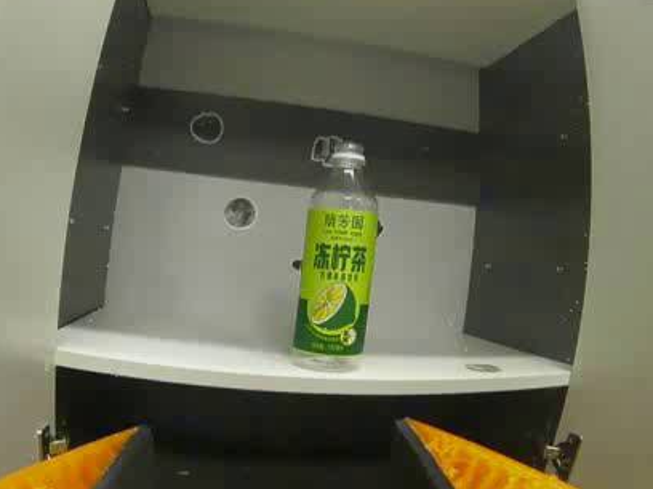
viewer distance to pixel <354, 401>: 658 mm.
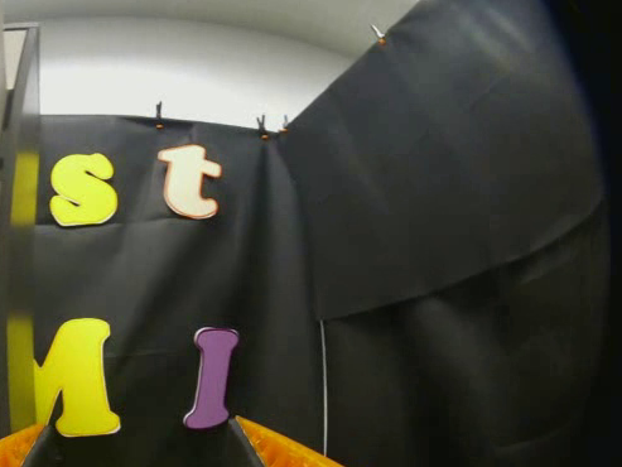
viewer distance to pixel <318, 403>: 913 mm.
